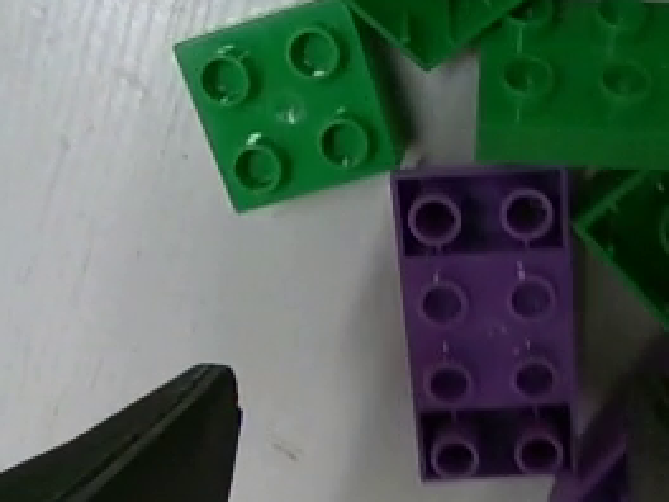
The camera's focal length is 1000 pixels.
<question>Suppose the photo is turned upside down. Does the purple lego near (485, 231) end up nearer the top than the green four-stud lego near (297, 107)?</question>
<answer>yes</answer>
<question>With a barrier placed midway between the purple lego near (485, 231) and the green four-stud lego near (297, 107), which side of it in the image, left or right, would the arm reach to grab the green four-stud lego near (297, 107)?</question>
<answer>left</answer>
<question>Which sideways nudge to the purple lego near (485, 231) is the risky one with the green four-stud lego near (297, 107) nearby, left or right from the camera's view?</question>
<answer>left</answer>
